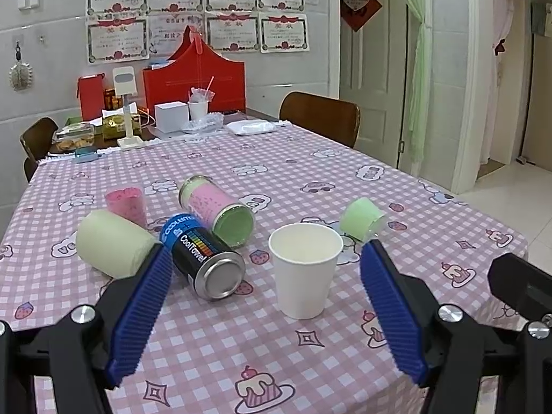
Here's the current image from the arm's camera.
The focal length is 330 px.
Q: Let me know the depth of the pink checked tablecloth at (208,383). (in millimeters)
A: 246 mm
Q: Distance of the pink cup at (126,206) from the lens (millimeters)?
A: 456 mm
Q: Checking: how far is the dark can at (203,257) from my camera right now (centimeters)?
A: 34 cm
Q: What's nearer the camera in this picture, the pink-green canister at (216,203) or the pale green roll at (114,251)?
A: the pale green roll
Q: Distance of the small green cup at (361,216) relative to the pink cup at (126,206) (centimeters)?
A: 34 cm
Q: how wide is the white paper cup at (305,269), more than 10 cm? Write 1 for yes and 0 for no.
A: 0
